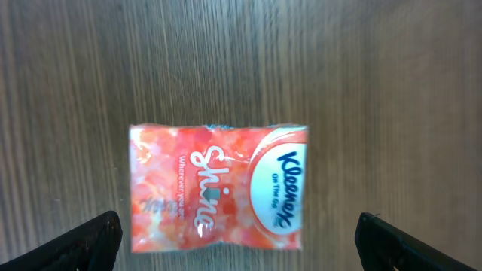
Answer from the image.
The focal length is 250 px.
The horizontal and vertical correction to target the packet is 1 centimetre to the left and 2 centimetres up.
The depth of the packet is 9 centimetres.
